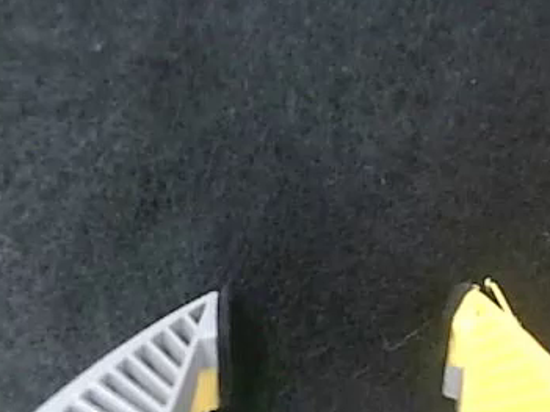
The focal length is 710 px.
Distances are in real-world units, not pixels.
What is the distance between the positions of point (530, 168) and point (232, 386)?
73 millimetres

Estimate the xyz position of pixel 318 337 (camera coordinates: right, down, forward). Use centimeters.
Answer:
(0.9, 2.6, 14.2)

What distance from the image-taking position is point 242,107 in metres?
0.135

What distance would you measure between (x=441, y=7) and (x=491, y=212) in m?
0.041

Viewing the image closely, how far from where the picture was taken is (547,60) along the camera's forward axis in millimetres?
138

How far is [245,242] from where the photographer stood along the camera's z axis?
13.8 centimetres

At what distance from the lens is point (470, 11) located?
0.447ft

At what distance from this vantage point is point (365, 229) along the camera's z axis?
140mm

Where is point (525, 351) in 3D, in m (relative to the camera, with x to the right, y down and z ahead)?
(0.038, 0.022, 0.109)

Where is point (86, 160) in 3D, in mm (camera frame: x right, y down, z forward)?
(-35, -9, 134)

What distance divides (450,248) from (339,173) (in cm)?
2.7

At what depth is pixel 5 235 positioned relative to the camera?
13.5cm

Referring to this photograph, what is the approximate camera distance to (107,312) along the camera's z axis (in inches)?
5.43

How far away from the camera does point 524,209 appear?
5.59 inches

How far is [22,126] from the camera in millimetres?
132

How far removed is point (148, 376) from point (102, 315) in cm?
3.6

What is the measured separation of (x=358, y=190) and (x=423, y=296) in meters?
0.025
